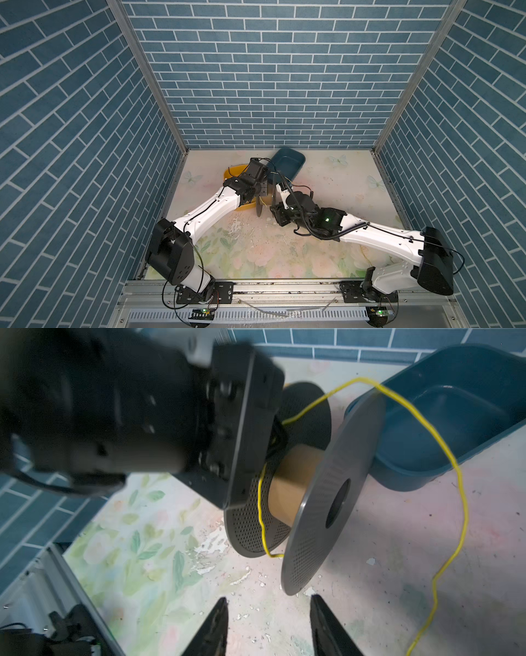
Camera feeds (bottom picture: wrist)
Sideways, where's the cardboard core at column 292, row 481 compared to the fingertips? (in centimeters)
Right by 2.6cm
After going 4.6cm forward, am I still short of the cardboard core at column 292, row 481? Answer yes or no.
Yes
